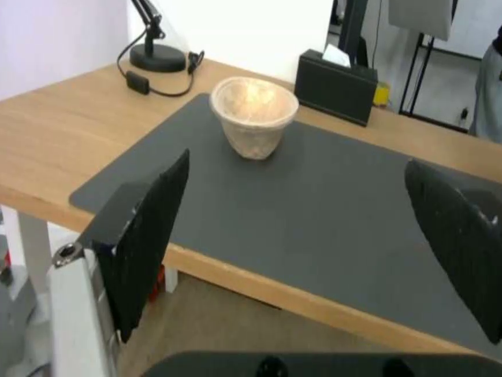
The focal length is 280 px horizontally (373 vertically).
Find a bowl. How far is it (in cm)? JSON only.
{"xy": [255, 108], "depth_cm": 55.2}
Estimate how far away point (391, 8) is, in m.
2.002
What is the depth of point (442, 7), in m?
1.640
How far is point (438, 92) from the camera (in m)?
2.832
